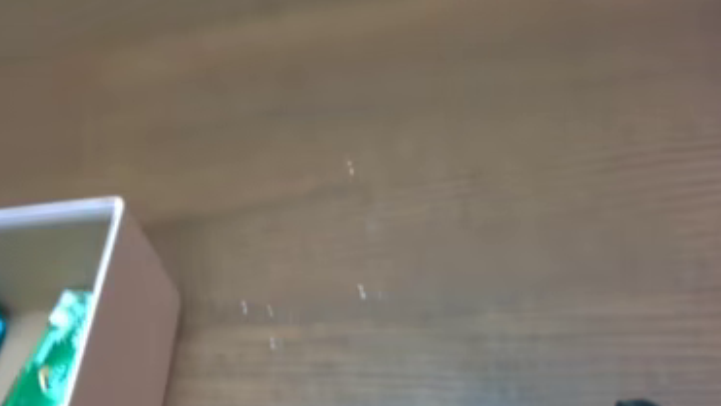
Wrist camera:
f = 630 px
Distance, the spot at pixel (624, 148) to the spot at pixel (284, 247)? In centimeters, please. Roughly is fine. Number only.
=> 25
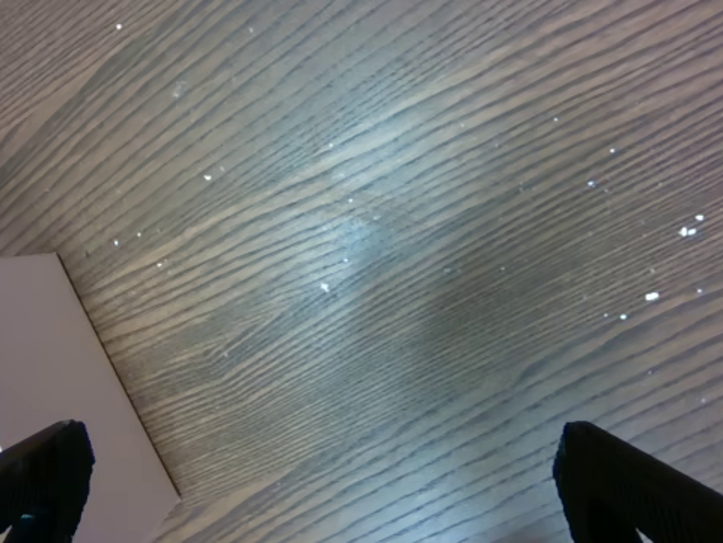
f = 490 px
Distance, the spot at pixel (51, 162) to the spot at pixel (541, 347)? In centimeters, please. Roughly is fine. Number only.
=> 33
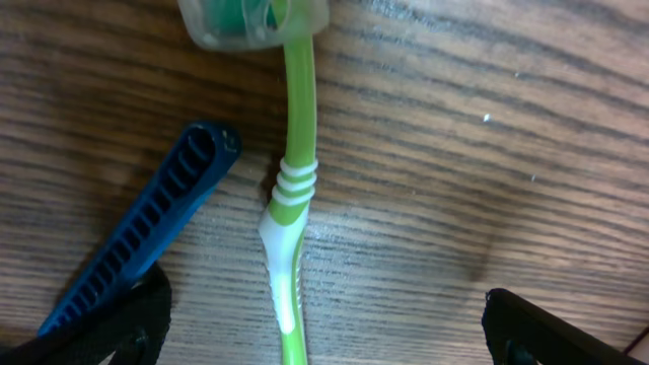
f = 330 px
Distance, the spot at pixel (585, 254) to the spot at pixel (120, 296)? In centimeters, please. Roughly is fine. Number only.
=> 13
